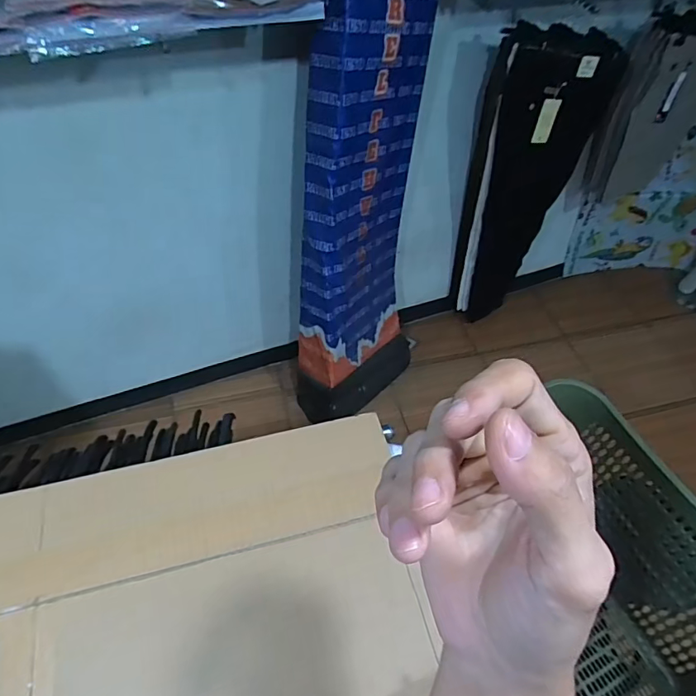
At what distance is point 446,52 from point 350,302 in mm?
817

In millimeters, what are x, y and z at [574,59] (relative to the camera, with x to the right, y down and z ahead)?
(618, -789, 1344)

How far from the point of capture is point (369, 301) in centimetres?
165.9

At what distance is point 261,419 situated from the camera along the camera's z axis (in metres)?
1.76

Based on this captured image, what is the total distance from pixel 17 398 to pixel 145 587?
55.10 inches

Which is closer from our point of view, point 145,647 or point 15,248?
point 145,647

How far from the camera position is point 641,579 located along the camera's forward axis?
2.939 feet

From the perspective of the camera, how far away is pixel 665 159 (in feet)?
6.43

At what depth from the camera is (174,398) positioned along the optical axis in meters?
1.84

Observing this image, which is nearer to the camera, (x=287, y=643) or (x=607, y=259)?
(x=287, y=643)

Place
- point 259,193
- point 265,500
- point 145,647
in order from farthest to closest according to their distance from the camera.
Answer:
point 259,193 > point 265,500 > point 145,647

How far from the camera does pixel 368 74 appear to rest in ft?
3.87

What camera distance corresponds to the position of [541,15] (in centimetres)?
139.6

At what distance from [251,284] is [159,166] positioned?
0.47 m

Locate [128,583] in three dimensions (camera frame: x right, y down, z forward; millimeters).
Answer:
(-221, 236, 495)

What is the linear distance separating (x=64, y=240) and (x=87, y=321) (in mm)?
273

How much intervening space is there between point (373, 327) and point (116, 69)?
3.410ft

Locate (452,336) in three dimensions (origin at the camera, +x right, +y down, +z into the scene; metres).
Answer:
(0.442, -0.047, 2.077)

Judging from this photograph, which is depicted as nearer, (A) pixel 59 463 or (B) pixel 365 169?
(A) pixel 59 463

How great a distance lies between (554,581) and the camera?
159mm

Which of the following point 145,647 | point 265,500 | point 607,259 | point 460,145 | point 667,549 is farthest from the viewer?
point 607,259

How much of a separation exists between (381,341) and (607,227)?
118.0 cm

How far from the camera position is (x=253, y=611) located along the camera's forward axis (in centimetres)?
47.9
